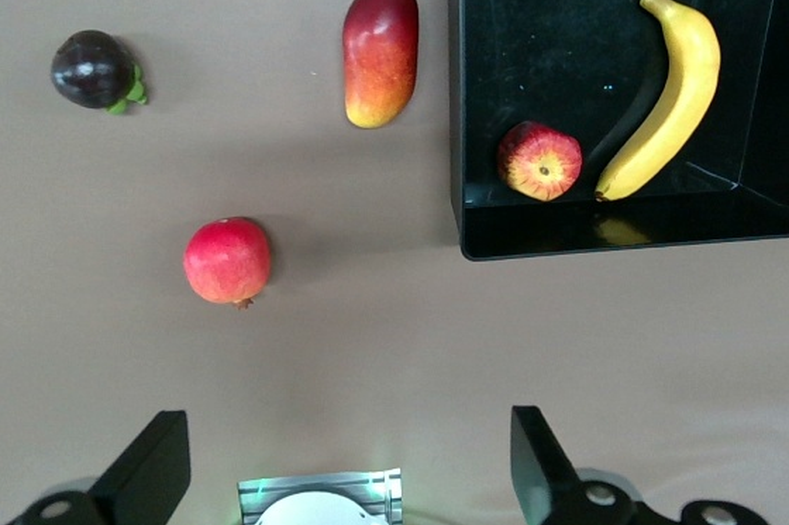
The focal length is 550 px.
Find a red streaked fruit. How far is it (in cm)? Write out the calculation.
Pixel: (228, 251)
Opposite edges: (217, 303), (238, 217)
Size in the image = sqrt((238 - 217)^2 + (303 - 217)^2) = 89 px
True size ≈ 8.1 cm
Distance = focal length * true size / size in the image = 550 * 8.1 / 89 = 50.1 cm
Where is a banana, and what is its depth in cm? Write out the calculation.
Pixel: (691, 42)
Opposite edges: (645, 184), (687, 6)
Size in the image = sqrt((687 - 645)^2 + (184 - 6)^2) = 183 px
True size ≈ 15.9 cm
Distance = focal length * true size / size in the image = 550 * 15.9 / 183 = 47.8 cm
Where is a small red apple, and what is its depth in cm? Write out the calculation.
Pixel: (541, 159)
Opposite edges: (499, 145), (577, 177)
Size in the image = sqrt((577 - 499)^2 + (177 - 145)^2) = 84 px
True size ≈ 7.4 cm
Distance = focal length * true size / size in the image = 550 * 7.4 / 84 = 48.5 cm
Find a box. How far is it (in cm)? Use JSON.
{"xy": [557, 47], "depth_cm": 49.9}
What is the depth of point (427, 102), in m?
0.508
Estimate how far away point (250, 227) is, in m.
0.509
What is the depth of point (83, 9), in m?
0.456
